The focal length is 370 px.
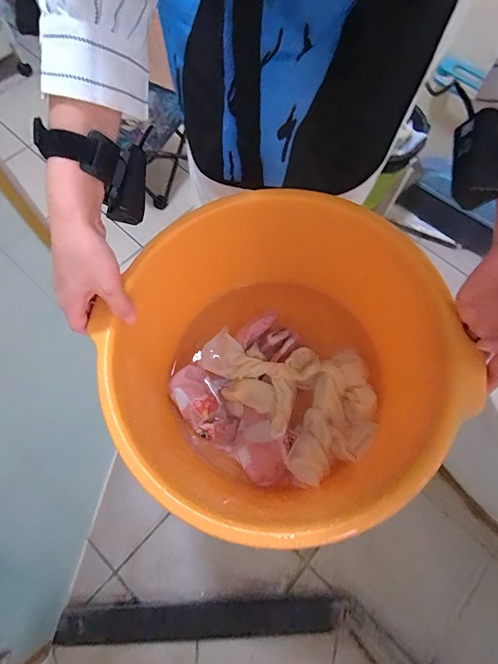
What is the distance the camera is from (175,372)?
526mm

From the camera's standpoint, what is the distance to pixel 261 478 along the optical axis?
0.468 meters

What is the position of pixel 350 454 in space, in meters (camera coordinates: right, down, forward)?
(0.133, 0.161, 0.493)

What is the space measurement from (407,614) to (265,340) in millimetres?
710

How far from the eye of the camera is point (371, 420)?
504 millimetres

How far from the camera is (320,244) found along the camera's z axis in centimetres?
47.4

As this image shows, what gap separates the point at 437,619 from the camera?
0.819 metres

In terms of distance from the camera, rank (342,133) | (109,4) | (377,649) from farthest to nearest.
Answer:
1. (377,649)
2. (342,133)
3. (109,4)

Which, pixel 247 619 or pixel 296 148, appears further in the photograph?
pixel 247 619

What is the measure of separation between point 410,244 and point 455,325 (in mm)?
97

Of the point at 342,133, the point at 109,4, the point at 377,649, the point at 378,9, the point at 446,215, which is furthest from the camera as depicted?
the point at 446,215

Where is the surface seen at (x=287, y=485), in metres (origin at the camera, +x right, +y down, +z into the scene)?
(0.050, 0.199, 0.485)

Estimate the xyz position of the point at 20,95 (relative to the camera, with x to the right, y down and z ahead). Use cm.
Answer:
(-89.6, -93.0, 145.5)

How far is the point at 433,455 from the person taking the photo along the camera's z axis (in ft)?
1.055

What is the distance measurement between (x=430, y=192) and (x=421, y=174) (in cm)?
6.4

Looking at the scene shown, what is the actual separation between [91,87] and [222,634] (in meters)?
0.963

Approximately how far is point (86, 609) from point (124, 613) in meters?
0.078

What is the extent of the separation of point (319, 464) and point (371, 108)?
0.472 m

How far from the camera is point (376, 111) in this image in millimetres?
492

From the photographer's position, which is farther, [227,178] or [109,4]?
[227,178]

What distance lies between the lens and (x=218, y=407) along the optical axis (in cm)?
51.9

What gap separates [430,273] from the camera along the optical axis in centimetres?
37.8
